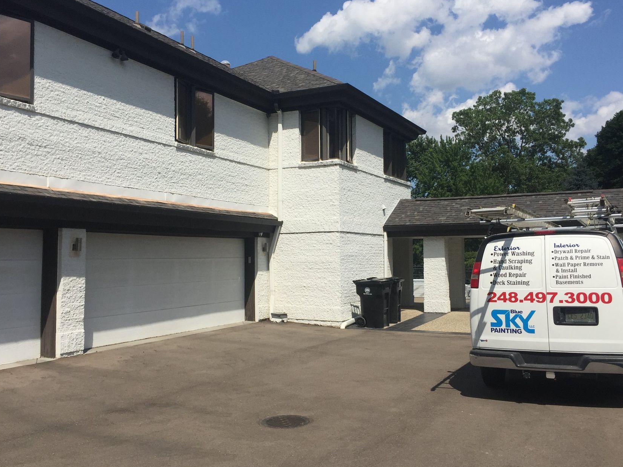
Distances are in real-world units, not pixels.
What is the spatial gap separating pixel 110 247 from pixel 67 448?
5.95 meters

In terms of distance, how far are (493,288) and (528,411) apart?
151 cm

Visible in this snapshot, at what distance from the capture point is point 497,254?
289 inches

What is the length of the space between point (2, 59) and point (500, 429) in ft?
29.8

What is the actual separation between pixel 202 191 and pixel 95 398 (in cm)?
661

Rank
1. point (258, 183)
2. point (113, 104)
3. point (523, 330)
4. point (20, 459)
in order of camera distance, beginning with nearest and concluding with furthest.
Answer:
point (20, 459), point (523, 330), point (113, 104), point (258, 183)

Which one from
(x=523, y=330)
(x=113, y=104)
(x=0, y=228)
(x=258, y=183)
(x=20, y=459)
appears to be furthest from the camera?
(x=258, y=183)

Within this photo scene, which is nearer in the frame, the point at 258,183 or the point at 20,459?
the point at 20,459

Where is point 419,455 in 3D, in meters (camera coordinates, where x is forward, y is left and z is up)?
(5.46, -1.01, -2.08)

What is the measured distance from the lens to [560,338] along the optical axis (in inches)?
272

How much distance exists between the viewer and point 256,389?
829 cm

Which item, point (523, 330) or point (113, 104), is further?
point (113, 104)

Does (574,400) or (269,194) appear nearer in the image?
(574,400)

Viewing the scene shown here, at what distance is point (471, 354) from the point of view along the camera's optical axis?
24.5ft

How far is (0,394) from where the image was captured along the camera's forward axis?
7.72m

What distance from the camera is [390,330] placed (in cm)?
1455

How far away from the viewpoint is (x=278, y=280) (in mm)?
15811

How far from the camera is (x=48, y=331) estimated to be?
32.2 feet

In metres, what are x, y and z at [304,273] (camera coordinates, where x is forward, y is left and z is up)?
(15.45, 0.18, -1.06)

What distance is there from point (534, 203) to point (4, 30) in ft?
46.2

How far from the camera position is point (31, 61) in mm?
9662

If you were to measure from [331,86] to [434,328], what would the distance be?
6772 mm

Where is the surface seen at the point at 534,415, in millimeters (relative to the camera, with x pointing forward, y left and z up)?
(6795, -2602, -2127)
